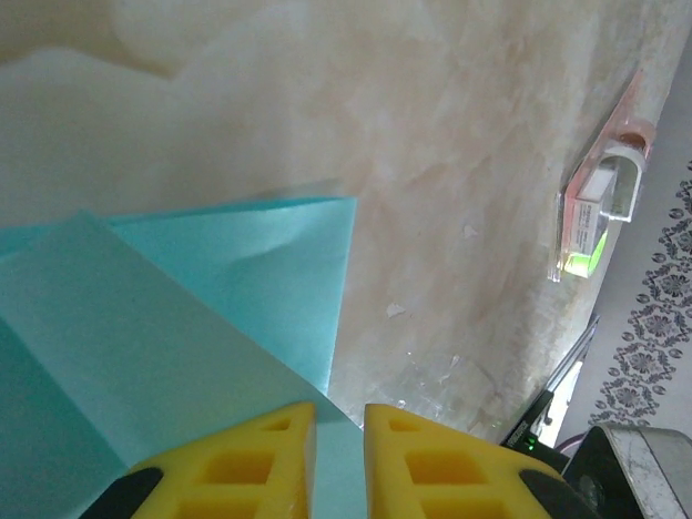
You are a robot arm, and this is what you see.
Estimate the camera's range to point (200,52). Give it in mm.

72 mm

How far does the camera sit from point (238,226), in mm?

88 mm

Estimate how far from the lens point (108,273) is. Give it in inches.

2.7 in

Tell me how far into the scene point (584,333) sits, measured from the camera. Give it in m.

0.583 m

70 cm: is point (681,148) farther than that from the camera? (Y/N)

N

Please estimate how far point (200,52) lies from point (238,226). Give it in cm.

3.2 cm

